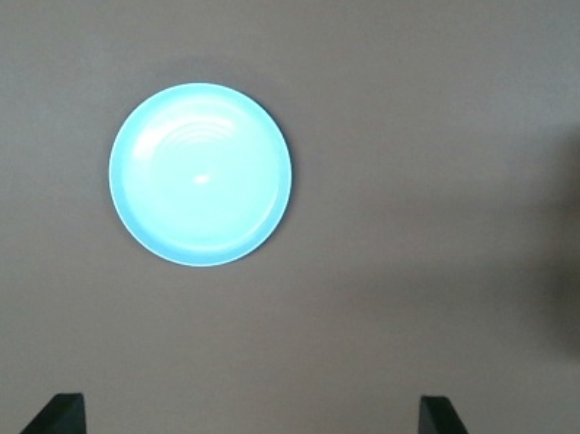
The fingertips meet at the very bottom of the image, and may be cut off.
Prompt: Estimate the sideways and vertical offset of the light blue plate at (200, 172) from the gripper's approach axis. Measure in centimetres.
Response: Move 8.0 cm to the left and 6.8 cm up.

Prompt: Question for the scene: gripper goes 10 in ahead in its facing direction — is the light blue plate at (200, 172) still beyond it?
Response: yes

